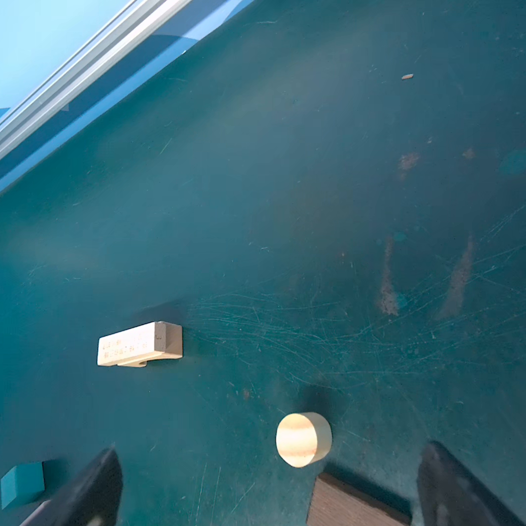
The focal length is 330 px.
Prompt: If the camera pans right, does the dark brown wooden brick at (x=348, y=515) leave the frame later or earlier than whatever is at the centre right now?
Response: later

Prompt: To drag the dark brown wooden brick at (x=348, y=515) away from the centre of the photo, which way should it be pulled, right or left?
Response: right

